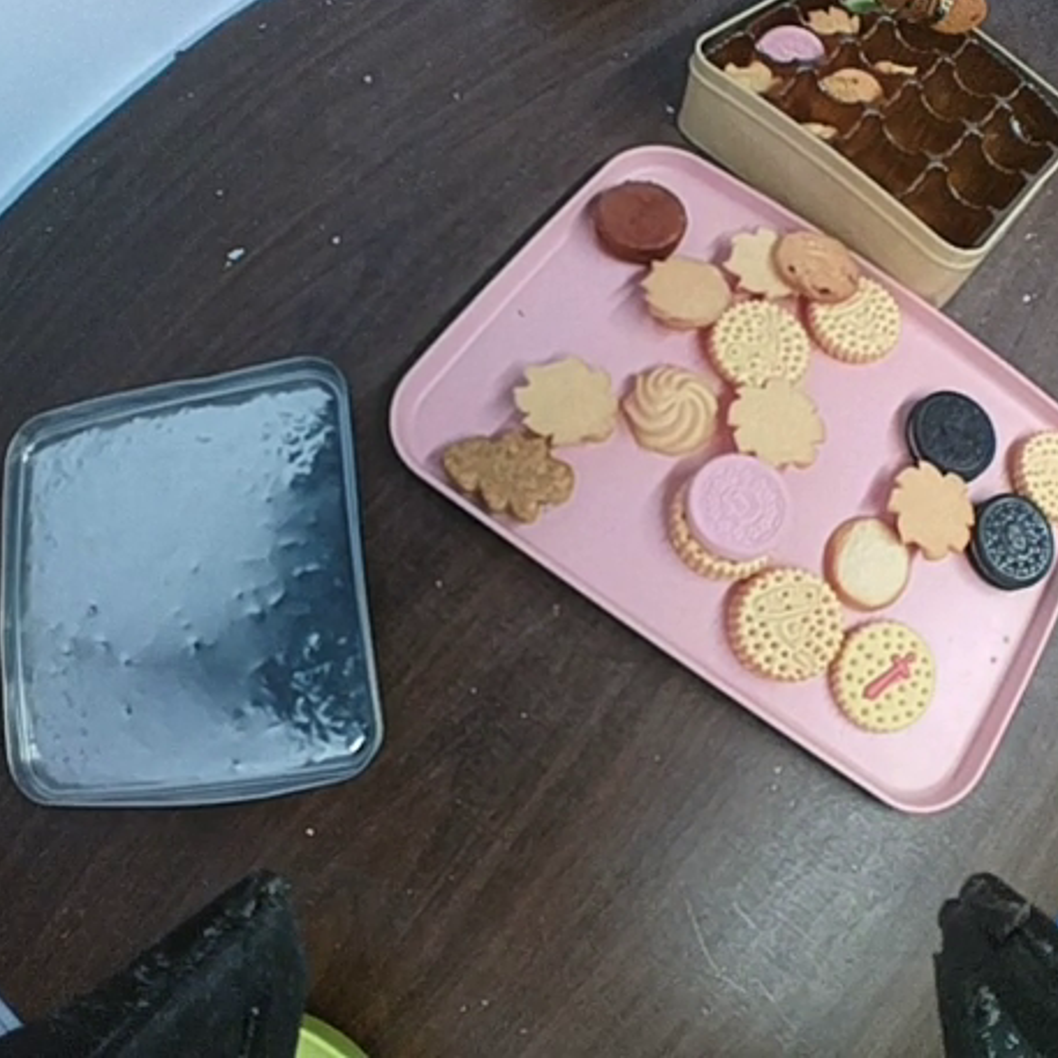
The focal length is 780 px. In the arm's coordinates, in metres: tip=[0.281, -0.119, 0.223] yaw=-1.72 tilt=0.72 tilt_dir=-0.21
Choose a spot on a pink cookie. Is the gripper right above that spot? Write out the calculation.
Pink cookie: pixel (739, 503)
Where the gripper would land: (587, 814)
Error right in the picture ≈ 0.060 m
Error up in the picture ≈ 0.125 m
Picture right, in the arm's axes = (cos(yaw), sin(yaw)) = (cos(-1.72), sin(-1.72)) = (-0.149, -0.989)
Picture up, in the arm's axes = (-sin(yaw), cos(yaw)) = (0.989, -0.149)
Move = error right × picture right + error up × picture up = 0.060 × (-0.149, -0.989) + 0.125 × (0.989, -0.149) = (0.115, -0.078) m
Goal = tip + move = (0.281, -0.119) + (0.115, -0.078) = (0.396, -0.197) m
Distance to move = √(0.115² + (-0.078)²) = 0.139 m
Lined up (within 0.02 m)? 0.139 ≥ 0.02, so no
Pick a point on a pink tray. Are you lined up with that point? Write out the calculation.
Pink tray: pixel (563, 299)
Where the gripper would land: (587, 814)
Error right in the picture ≈ -0.015 m
Error up in the picture ≈ 0.229 m
Picture right, in the arm's axes = (cos(yaw), sin(yaw)) = (cos(-1.72), sin(-1.72)) = (-0.149, -0.989)
Picture up, in the arm's axes = (-sin(yaw), cos(yaw)) = (0.989, -0.149)
Move = error right × picture right + error up × picture up = -0.015 × (-0.149, -0.989) + 0.229 × (0.989, -0.149) = (0.229, -0.019) m
Goal = tip + move = (0.281, -0.119) + (0.229, -0.019) = (0.510, -0.138) m
Distance to move = √(0.229² + (-0.019)²) = 0.230 m
Lined up (within 0.02 m)? 0.230 ≥ 0.02, so no
